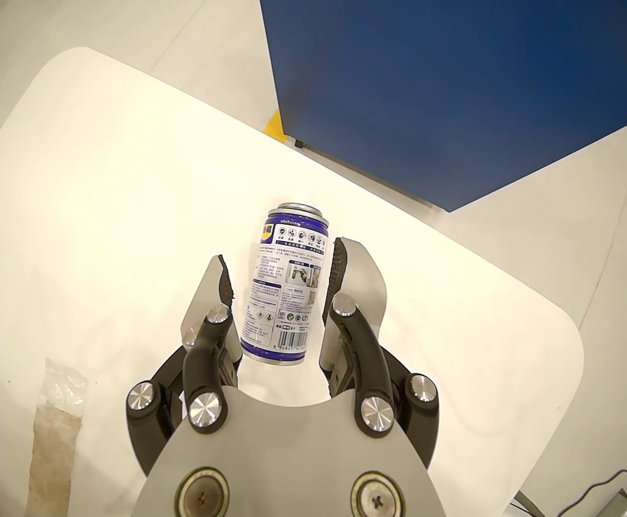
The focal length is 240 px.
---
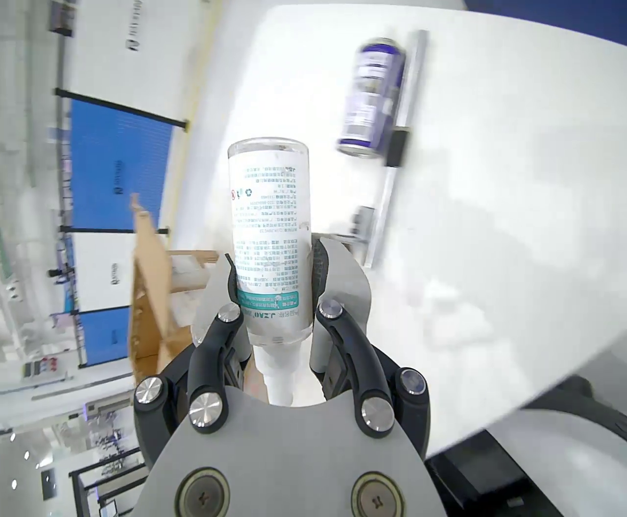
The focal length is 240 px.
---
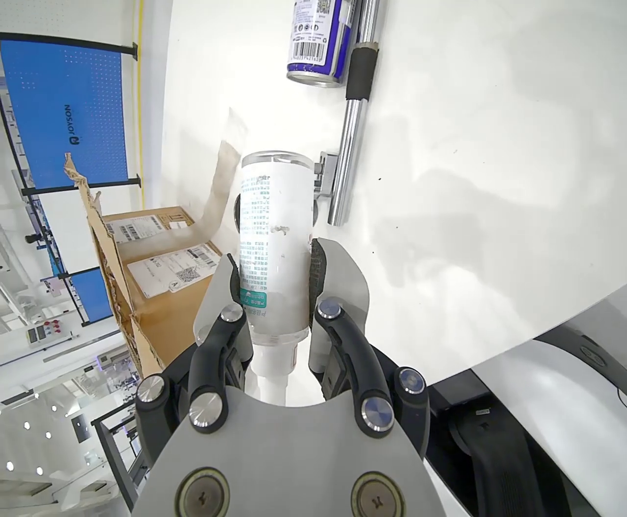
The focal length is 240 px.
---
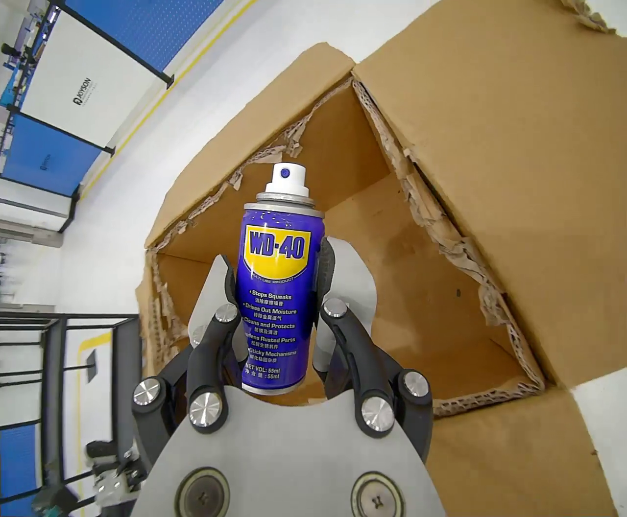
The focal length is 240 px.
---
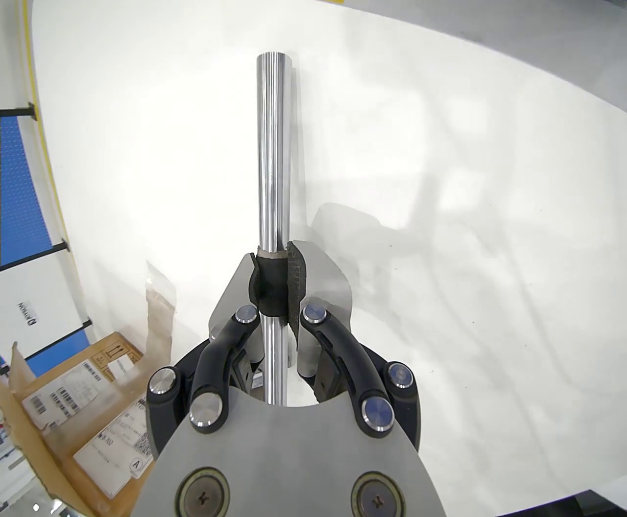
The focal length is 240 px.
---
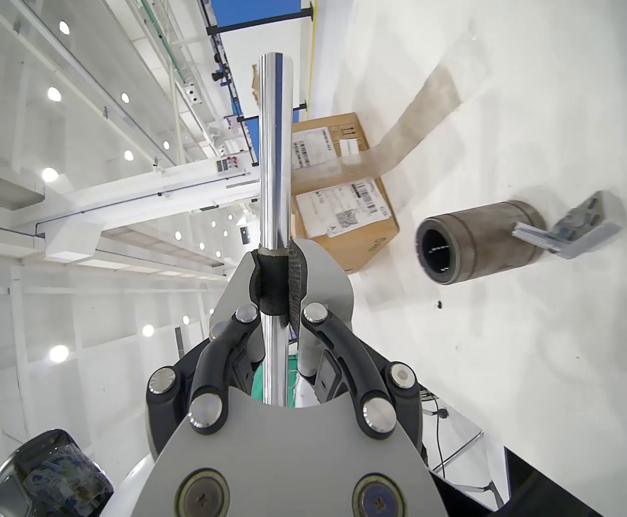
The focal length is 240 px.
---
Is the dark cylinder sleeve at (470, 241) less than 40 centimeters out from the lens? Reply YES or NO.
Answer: YES
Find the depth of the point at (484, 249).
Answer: ~14.3 centimeters
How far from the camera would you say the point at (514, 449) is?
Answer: ~18.9 centimeters
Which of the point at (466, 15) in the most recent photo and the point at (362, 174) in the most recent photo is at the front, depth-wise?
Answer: The point at (466, 15) in the most recent photo
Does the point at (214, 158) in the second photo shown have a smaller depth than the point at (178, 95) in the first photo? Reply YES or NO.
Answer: NO
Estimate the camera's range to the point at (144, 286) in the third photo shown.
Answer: ~31.4 centimeters
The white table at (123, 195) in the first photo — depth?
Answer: ~20.6 centimeters
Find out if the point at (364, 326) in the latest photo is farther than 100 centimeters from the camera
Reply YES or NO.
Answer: NO
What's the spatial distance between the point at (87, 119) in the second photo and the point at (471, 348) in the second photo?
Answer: ~317.9 centimeters
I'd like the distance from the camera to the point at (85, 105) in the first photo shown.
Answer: ~22.0 centimeters
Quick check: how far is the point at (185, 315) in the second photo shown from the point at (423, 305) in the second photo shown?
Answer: ~30.8 centimeters
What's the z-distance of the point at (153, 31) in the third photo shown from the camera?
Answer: ~174.1 centimeters
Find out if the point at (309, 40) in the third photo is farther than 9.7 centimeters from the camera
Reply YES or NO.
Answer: YES
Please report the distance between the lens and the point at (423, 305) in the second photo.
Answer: ~21.0 centimeters
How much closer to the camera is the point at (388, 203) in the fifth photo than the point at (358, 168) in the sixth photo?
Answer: 26.1 centimeters
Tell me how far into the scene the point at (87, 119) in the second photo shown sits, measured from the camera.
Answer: ~211.7 centimeters
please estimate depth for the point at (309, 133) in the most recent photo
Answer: ~40.3 centimeters
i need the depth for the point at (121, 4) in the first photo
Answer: ~102.0 centimeters
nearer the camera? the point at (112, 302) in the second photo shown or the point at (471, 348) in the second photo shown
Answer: The point at (471, 348) in the second photo shown
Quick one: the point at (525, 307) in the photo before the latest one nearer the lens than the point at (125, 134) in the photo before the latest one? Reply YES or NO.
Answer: YES
